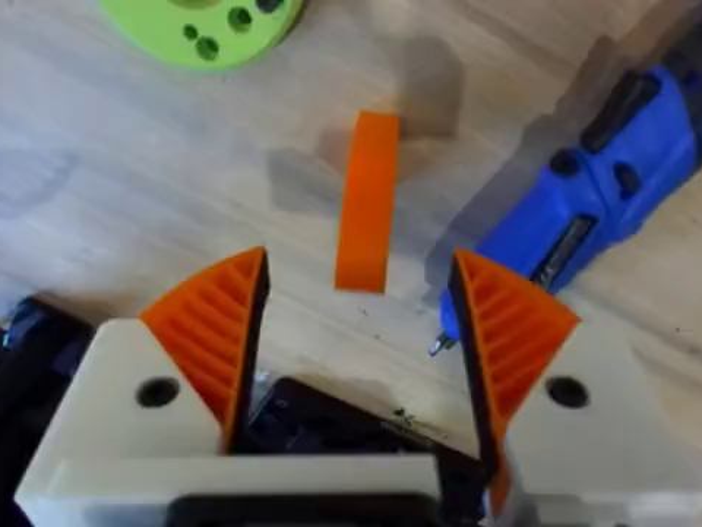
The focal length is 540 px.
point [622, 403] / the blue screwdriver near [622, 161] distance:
150 mm
